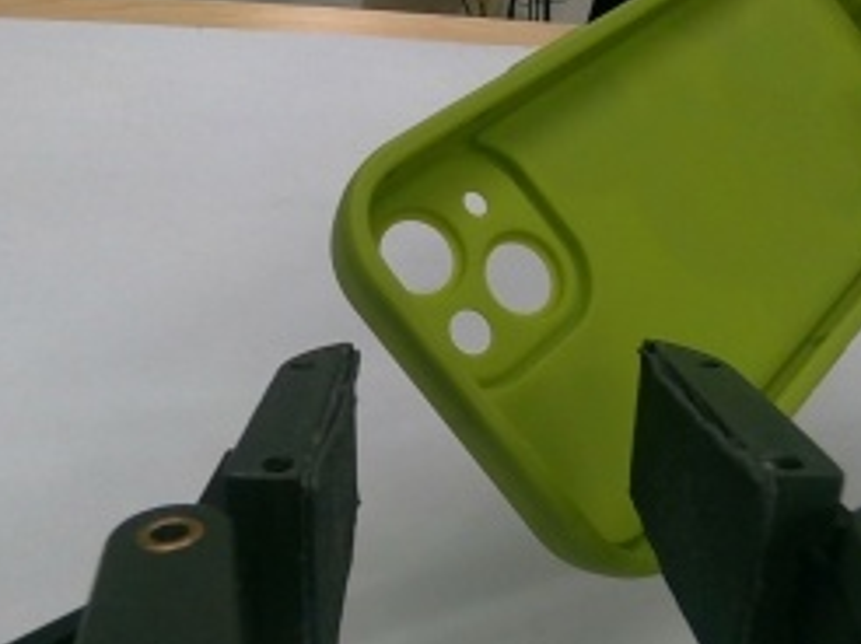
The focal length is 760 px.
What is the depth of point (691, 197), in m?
0.144
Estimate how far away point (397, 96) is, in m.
0.380
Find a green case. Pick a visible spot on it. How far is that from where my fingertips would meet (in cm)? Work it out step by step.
Where the fingertips would meet: pixel (487, 409), depth ≈ 11.4 cm
Green case: pixel (691, 187), depth ≈ 14.4 cm
Forward = object depth - fingertip depth = 14.4 - 11.4 = 3.0 cm
Right of the fingertips ≈ 4.2 cm
Down from the fingertips ≈ -4.0 cm
Total distance = √(forward² + right² + down²) = √(3.0² + 4.2² + (-4.0)²) = 6.5 cm
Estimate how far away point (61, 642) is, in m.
0.067
